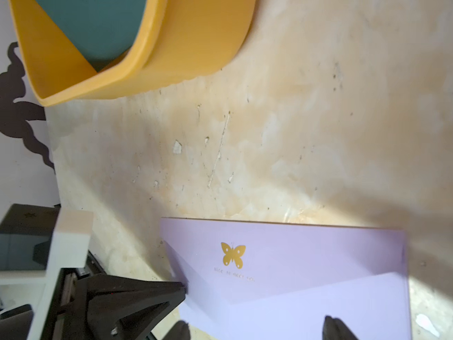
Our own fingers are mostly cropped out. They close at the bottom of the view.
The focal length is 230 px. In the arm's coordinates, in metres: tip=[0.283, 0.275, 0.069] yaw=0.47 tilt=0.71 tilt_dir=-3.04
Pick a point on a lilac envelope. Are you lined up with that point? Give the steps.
Lilac envelope: at (292, 287)
Where the gripper would land if it went straight down: (320, 272)
Offset right in the picture ≈ -0.019 m
Offset up in the picture ≈ -0.017 m
Picture right, in the arm's axes = (cos(yaw), sin(yaw)) = (cos(0.47), sin(0.47)) = (0.892, 0.453)
Picture up, in the arm's axes = (-sin(yaw), cos(yaw)) = (-0.453, 0.892)
Move = offset right × picture right + offset up × picture up = -0.019 × (0.892, 0.453) + (-0.017) × (-0.453, 0.892) = (-0.009, -0.024) m
Goal = tip + move = (0.283, 0.275) + (-0.009, -0.024) = (0.274, 0.251) m
Length of the move = √((-0.009)² + (-0.024)²) = 0.026 m
Lined up (within 0.02 m)? 0.026 ≥ 0.02, so no
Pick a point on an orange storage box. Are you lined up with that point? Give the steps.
Orange storage box: at (185, 46)
Where the gripper would land if it went straight down: (320, 272)
Offset right in the picture ≈ -0.055 m
Offset up in the picture ≈ 0.112 m
Picture right, in the arm's axes = (cos(yaw), sin(yaw)) = (cos(0.47), sin(0.47)) = (0.892, 0.453)
Picture up, in the arm's axes = (-sin(yaw), cos(yaw)) = (-0.453, 0.892)
Move = offset right × picture right + offset up × picture up = -0.055 × (0.892, 0.453) + 0.112 × (-0.453, 0.892) = (-0.100, 0.075) m
Goal = tip + move = (0.283, 0.275) + (-0.100, 0.075) = (0.183, 0.350) m
Length of the move = √((-0.100)² + 0.075²) = 0.125 m
Lined up (within 0.02 m)? 0.125 ≥ 0.02, so no
